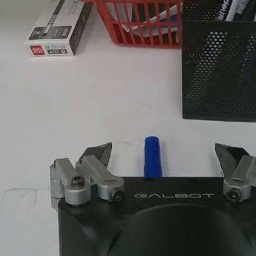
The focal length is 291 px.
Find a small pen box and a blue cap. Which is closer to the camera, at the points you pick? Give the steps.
Small pen box: pixel (61, 26), depth ≈ 36.5 cm
Blue cap: pixel (151, 156), depth ≈ 23.5 cm
Depths: 23.5 < 36.5
Closer: blue cap
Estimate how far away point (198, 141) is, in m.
0.259
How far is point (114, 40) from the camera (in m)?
0.355
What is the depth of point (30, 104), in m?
0.309
